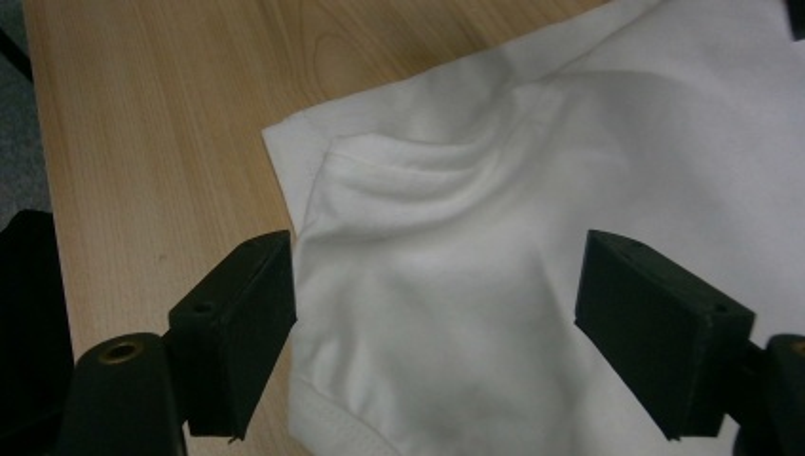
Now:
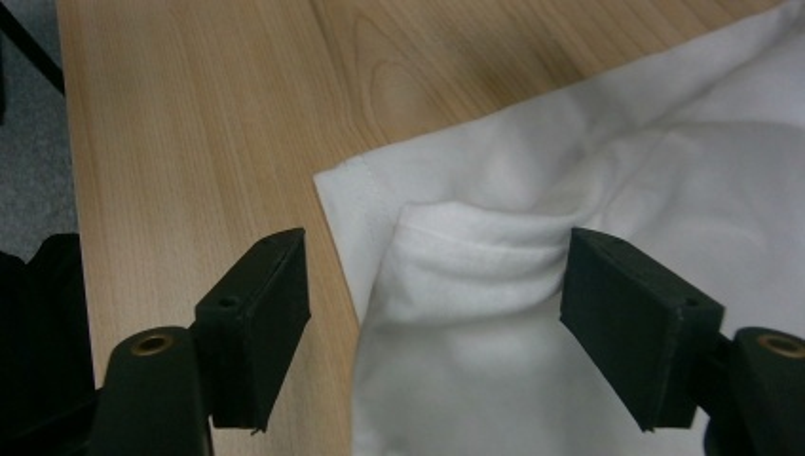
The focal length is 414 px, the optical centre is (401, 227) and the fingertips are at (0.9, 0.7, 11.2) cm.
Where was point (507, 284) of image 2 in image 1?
[420, 202]
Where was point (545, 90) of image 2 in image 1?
[457, 56]
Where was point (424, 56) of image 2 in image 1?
[361, 28]
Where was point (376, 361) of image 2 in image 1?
[311, 267]
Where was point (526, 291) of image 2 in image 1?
[436, 209]
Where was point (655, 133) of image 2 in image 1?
[546, 82]
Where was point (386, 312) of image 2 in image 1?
[317, 225]
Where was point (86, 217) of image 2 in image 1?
[55, 175]
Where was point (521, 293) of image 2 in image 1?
[430, 211]
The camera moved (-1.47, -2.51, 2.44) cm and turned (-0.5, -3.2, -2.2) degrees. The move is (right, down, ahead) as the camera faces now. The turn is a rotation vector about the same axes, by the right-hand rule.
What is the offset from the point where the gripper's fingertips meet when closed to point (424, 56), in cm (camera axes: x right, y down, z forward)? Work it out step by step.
Same point in image 1: (361, 28)
Lens distortion: small
Corrected for the turn = (361, 28) rotated by (0.5, 3.2, 2.2) degrees = (392, 23)
Parallax in y = 23 − 56 = -33 px
Pixels from centre = 23 − 227 = -204 px
Depth = (focal length × move down − pixels from centre × move ahead) ÷ parallax = (414 × (-2.51) − (-204) × 2.44) ÷ (-33) = (-1039.14 − (-497.76)) ÷ (-33) = -541.38 ÷ (-33) = 16.4 cm
Right of the camera = (x − centre x) × depth ÷ focal length = (424 − 401) × 16.4 ÷ 414 = 0.9 cm
Down from the camera = (y − centre y) × depth ÷ focal length = (56 − 227) × 16.4 ÷ 414 = -6.8 cm
From the fingertips = (right, down, depth) − fingertips = (0.9, -6.8, 16.4) − (0.9, 0.7, 11.2) = (0.0, -7.5, 5.2) cm
Between the fingers? no
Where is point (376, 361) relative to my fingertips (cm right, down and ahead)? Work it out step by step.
Same point in image 1: (311, 267)
Lens distortion: small
Corrected for the turn = (311, 267) rotated by (0.5, 3.2, 2.2) degrees = (334, 260)
Parallax in y = 260 − 361 = -101 px
Pixels from centre = 260 − 227 = 33 px
Depth = (focal length × move down − pixels from centre × move ahead) ÷ parallax = (414 × (-2.51) − 33 × 2.44) ÷ (-101) = (-1039.14 − 80.52) ÷ (-101) = -1119.66 ÷ (-101) = 11.1 cm
Right of the camera = (x − centre x) × depth ÷ focal length = (376 − 401) × 11.1 ÷ 414 = -0.7 cm
Down from the camera = (y − centre y) × depth ÷ focal length = (361 − 227) × 11.1 ÷ 414 = 3.6 cm
From the fingertips = (right, down, depth) − fingertips = (-0.7, 3.6, 11.1) − (0.9, 0.7, 11.2) = (-1.6, 2.9, -0.1) cm
Between the fingers? no
